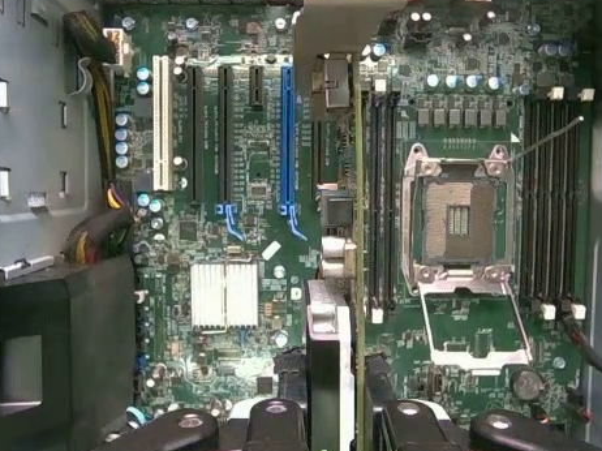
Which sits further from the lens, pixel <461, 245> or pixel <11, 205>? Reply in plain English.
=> Pixel <461, 245> lies farther out.
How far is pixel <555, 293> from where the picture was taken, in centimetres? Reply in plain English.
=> 35.0 cm from the camera.
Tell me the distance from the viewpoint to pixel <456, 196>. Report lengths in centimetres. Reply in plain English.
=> Maybe 34.6 cm.
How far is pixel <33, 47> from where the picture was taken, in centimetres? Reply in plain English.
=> Around 24.7 cm.
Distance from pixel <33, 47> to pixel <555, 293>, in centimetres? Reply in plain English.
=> Close to 34.9 cm.
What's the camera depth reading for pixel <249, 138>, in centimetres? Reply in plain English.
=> Approximately 34.1 cm.
